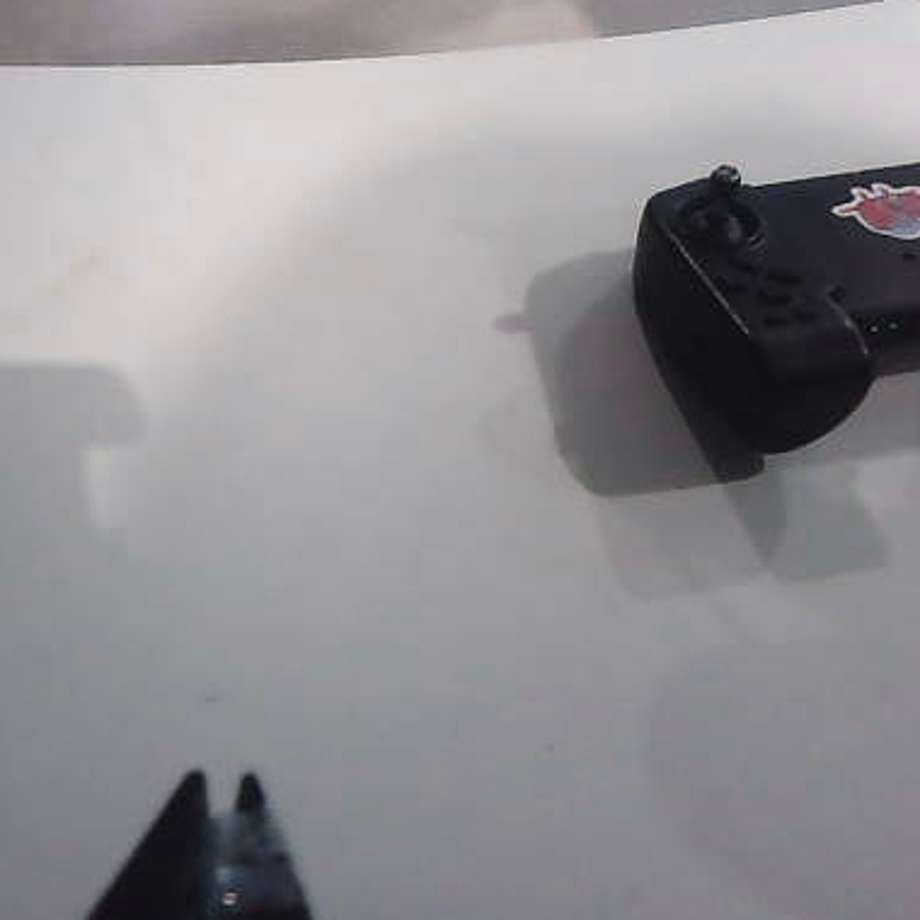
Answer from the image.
**How far forward, along the gripper's axis, is the remote control near (848, 289) from the tips of the jaws?
[a] 12.9 cm [b] 6.0 cm [c] 27.5 cm [d] 58.7 cm**
[c]

**is the remote control near (848, 289) more right than the gripper fingers
[a] Yes [b] No**
[a]

